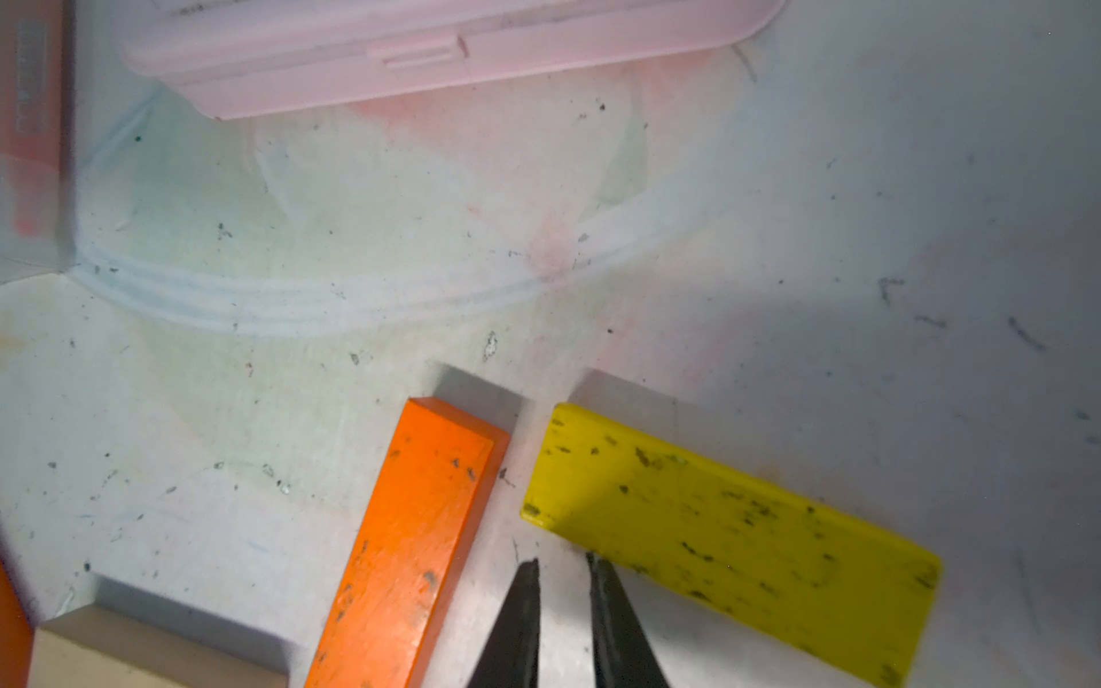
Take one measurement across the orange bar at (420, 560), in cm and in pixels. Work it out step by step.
True size ≈ 3.0 cm
Opposite edges: (356, 537), (459, 575)
Size in pixels = √((459 - 356)² + (575 - 537)²) = 110 px
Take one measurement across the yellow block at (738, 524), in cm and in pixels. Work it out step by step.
True size ≈ 3.0 cm
Opposite edges: (704, 604), (759, 478)
Size in pixels = √((759 - 704)² + (604 - 478)²) = 137 px
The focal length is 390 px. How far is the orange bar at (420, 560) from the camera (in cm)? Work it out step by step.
Depth = focal length · true size / size in pixels = 390 · 3.0 / 110 = 10.6 cm
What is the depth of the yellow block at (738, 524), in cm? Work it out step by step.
Depth = focal length · true size / size in pixels = 390 · 3.0 / 137 = 8.5 cm
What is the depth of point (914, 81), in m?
0.100
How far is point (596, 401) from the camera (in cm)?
11.1
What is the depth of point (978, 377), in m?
0.092
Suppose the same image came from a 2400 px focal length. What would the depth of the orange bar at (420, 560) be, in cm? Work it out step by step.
Depth = focal length · true size / size in pixels = 2400 · 3.0 / 110 = 65.5 cm
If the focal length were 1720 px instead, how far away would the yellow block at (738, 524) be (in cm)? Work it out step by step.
Depth = focal length · true size / size in pixels = 1720 · 3.0 / 137 = 37.7 cm
